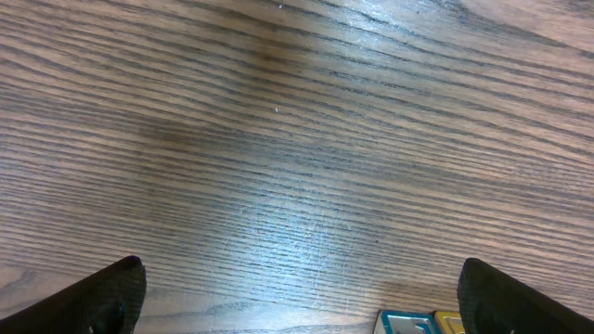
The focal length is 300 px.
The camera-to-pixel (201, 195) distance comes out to 13.8 cm.
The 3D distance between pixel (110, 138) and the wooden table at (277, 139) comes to 7.2 cm.
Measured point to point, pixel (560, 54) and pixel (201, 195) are 15.9 cm apart.
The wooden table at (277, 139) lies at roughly 12.9 cm from the camera.
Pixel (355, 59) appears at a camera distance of 11.7 cm.
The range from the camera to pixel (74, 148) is 13.0 cm.
